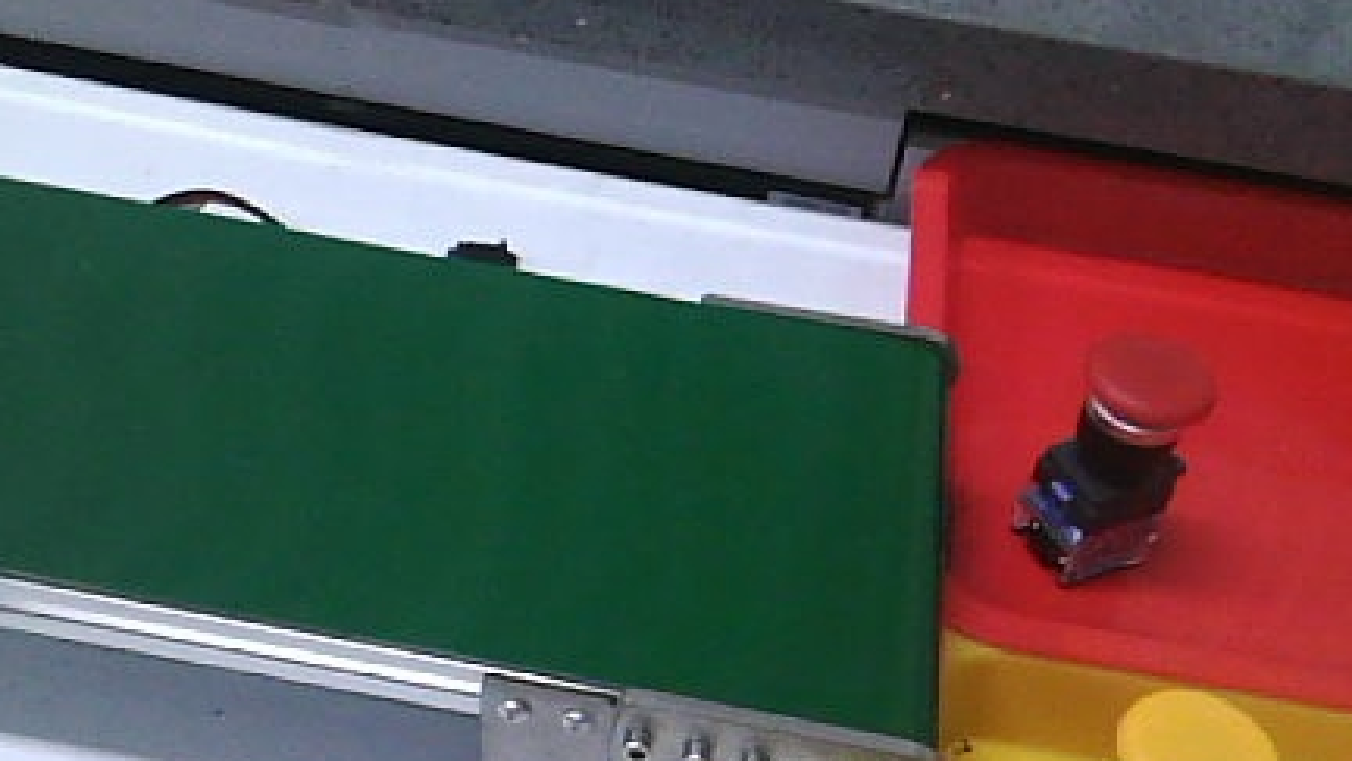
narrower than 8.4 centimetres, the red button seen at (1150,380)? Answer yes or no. Yes
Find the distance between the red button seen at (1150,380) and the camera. 44.8 centimetres
